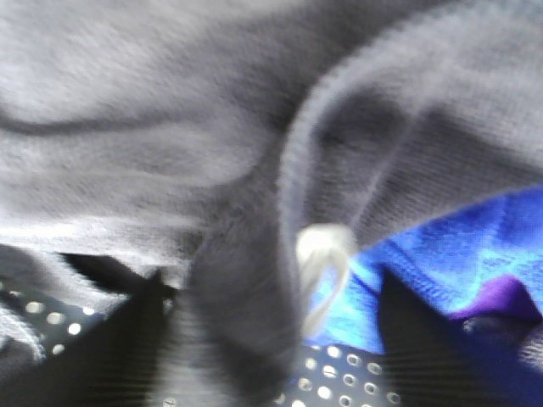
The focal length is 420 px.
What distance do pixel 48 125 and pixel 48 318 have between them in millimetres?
108

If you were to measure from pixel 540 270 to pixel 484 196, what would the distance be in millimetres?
37

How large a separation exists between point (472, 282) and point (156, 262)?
0.310 ft

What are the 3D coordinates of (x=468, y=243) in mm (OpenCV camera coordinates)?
(52, 15, 110)

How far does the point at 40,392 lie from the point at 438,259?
9.8 centimetres

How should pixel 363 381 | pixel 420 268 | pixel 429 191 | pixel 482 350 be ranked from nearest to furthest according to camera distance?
pixel 482 350 < pixel 429 191 < pixel 420 268 < pixel 363 381

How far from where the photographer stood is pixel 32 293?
165 mm

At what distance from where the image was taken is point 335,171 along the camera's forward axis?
0.295 ft

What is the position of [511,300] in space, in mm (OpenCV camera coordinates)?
(96, 46, 168)

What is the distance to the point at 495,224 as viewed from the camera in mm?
105

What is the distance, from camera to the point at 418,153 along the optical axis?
0.312 ft

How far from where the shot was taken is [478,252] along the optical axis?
0.363ft

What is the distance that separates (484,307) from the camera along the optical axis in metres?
0.175

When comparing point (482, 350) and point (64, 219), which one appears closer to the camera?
point (482, 350)

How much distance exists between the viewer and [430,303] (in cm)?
9.4

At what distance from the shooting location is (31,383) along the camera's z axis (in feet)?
0.211

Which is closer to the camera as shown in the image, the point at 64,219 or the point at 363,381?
the point at 64,219
